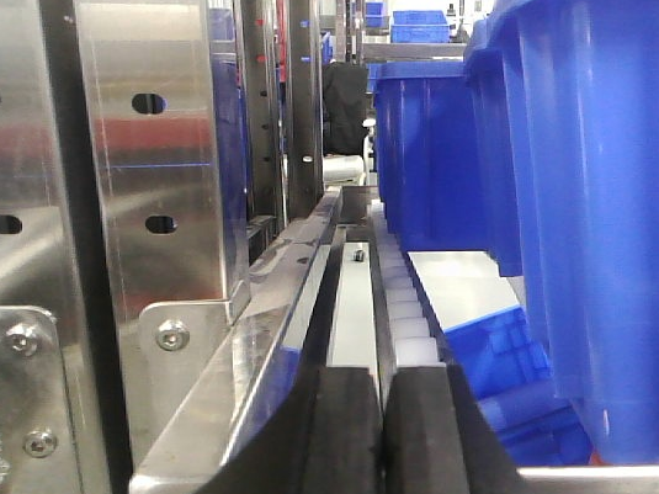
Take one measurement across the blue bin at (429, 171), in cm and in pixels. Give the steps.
Physical size ≈ 16.8 cm
Edges: (422, 62), (435, 248)
Size in pixels = sqrt((435 - 422)^2 + (248 - 62)^2) = 186 px
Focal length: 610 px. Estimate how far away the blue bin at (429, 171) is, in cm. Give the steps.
Depth = focal length * physical size / size in pixels = 610 * 16.8 / 186 = 55.1 cm
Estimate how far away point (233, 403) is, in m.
0.215
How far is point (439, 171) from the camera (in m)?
0.543
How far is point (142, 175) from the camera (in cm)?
24.5
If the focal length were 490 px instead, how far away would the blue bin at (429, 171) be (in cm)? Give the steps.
Depth = focal length * physical size / size in pixels = 490 * 16.8 / 186 = 44.3 cm
